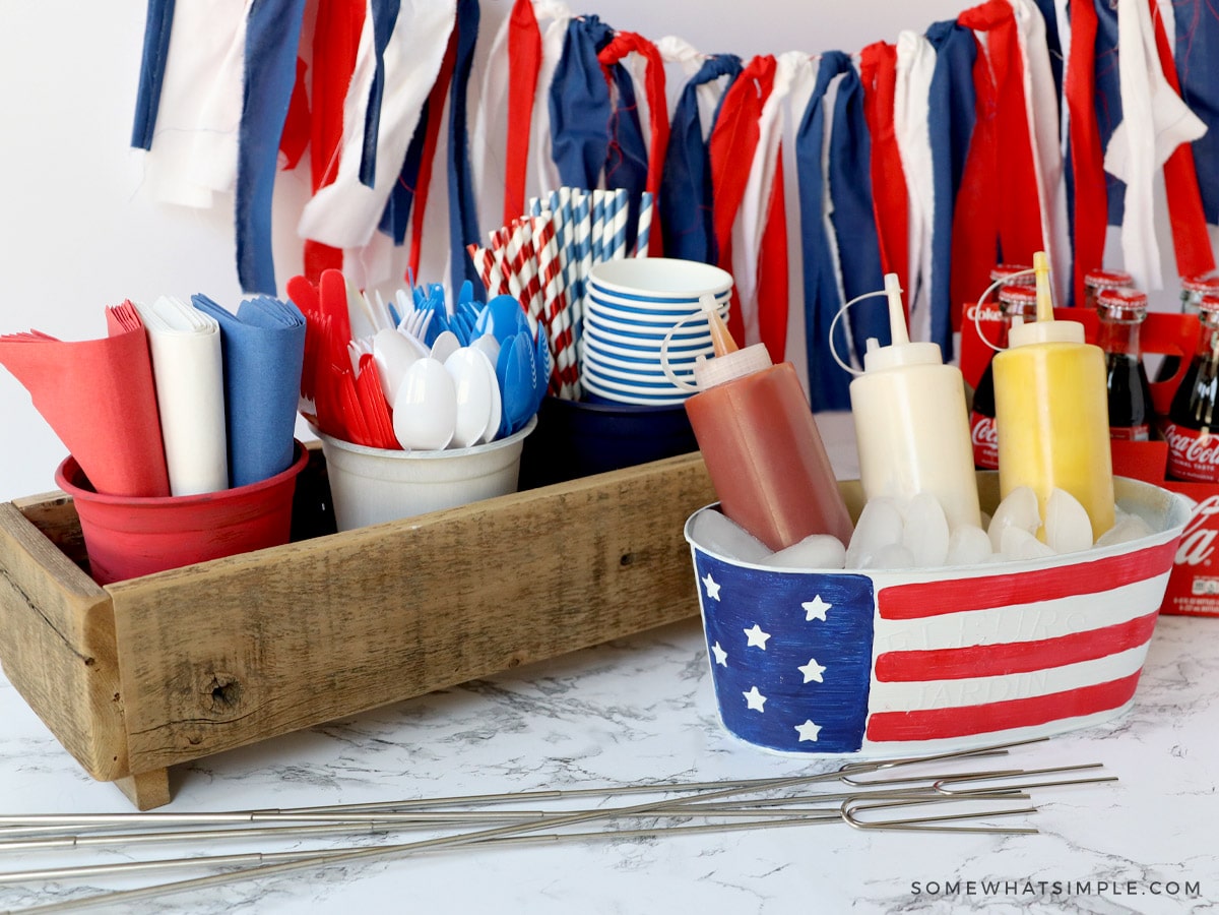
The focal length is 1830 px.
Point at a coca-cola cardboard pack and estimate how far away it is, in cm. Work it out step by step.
Pixel: (1141, 453)
Edge pixels: (989, 303), (1217, 615)
Size in the image = sqrt((1217 - 989)^2 + (615 - 303)^2) = 386 px
Physical size: about 22.2 cm
Depth = focal length * physical size / size in the image = 1830 * 22.2 / 386 = 105.2 cm
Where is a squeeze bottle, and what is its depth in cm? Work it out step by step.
Pixel: (1053, 413)
Edge pixels: (1034, 256), (1092, 537)
Size in the image = sqrt((1092 - 1034)^2 + (537 - 256)^2) = 287 px
Physical size: about 14.8 cm
Depth = focal length * physical size / size in the image = 1830 * 14.8 / 287 = 94.4 cm
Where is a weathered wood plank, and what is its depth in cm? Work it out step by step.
Pixel: (400, 610)
Edge pixels: (122, 688), (712, 498)
Size in the image = sqrt((712 - 122)^2 + (688 - 498)^2) = 620 px
Physical size: about 29.6 cm
Depth = focal length * physical size / size in the image = 1830 * 29.6 / 620 = 87.4 cm
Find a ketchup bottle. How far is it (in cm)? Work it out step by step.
Pixel: (763, 445)
Edge pixels: (702, 301), (807, 536)
Size in the image = sqrt((807 - 702)^2 + (536 - 301)^2) = 257 px
Physical size: about 12.6 cm
Depth = focal length * physical size / size in the image = 1830 * 12.6 / 257 = 89.7 cm
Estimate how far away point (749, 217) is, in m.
1.168
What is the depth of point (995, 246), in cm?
120.1
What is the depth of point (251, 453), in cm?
87.0
